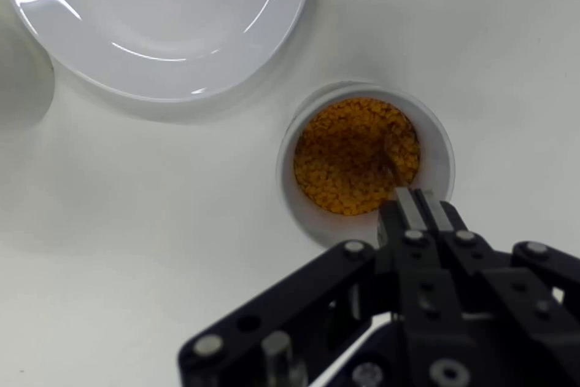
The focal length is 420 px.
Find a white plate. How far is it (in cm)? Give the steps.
Location: (164, 19)
Opposite edges: (25, 23), (294, 23)
Size in pixels = 294 - 25 = 269 px
Actual size: about 16.6 cm
Distance = focal length * actual size / size in pixels = 420 * 16.6 / 269 = 25.9 cm
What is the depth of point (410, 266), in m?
0.11
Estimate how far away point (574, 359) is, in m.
0.07
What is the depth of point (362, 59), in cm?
29.0
